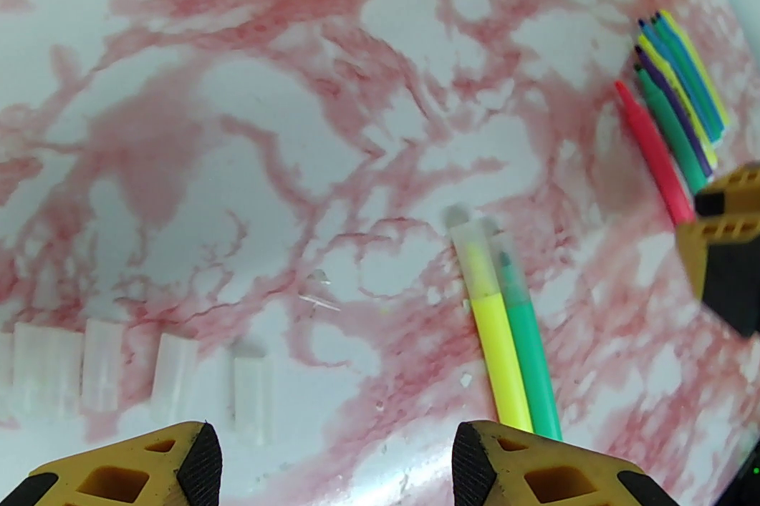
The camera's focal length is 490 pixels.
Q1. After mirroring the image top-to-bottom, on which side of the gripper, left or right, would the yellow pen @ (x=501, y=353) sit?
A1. Right

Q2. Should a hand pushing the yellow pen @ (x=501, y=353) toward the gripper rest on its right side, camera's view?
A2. Yes

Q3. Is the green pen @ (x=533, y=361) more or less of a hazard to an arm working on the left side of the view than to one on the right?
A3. Less

